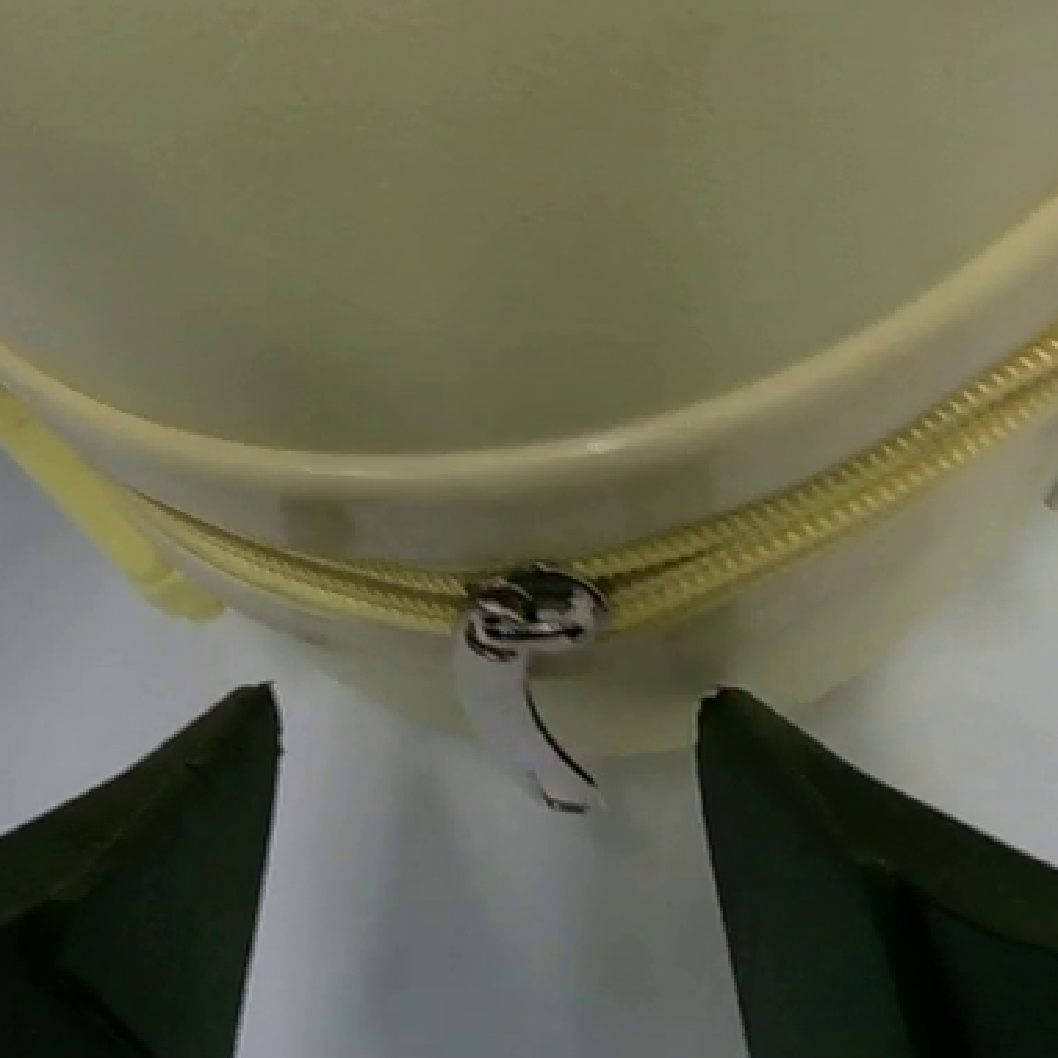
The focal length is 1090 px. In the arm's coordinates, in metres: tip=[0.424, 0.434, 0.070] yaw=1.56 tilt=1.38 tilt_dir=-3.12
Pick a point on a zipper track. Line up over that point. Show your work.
Zipper track: pixel (682, 571)
Spot straight below the gripper: (489, 714)
Gap right in the picture ≈ 0.028 m
Gap up in the picture ≈ -0.002 m
Picture right, in the arm's axes = (cos(yaw), sin(yaw)) = (cos(1.56), sin(1.56)) = (0.011, 1.000)
Picture up, in the arm's axes = (-sin(yaw), cos(yaw)) = (-1.000, 0.011)
Move = gap right * picture right + gap up * picture up = 0.028 * (0.011, 1.000) + (-0.002) * (-1.000, 0.011) = (0.002, 0.028) m
Target = tip + move = (0.424, 0.434) + (0.002, 0.028) = (0.426, 0.462) m
Distance to move = sqrt(0.002^2 + 0.028^2) = 0.028 m
Lined up before moving (within 0.02 m)? 0.028 >= 0.02, so no
